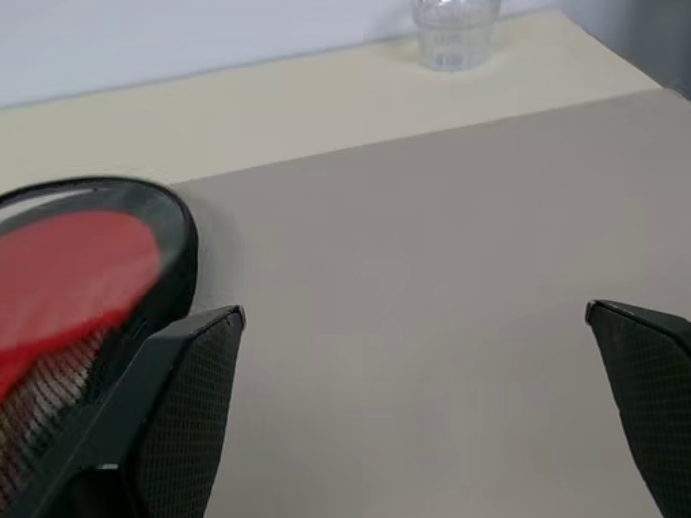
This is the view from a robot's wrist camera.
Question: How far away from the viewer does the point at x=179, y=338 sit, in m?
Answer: Looks like 0.079 meters.

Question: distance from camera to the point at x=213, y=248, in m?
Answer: About 0.335 meters from the camera.

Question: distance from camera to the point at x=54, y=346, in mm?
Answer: The point at x=54, y=346 sits about 273 millimeters away.

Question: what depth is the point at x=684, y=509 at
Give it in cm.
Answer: 7.3 centimeters, roughly.

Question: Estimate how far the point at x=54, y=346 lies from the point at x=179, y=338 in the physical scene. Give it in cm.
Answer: Roughly 23.1 centimeters.

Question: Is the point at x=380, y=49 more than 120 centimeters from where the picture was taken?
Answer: no

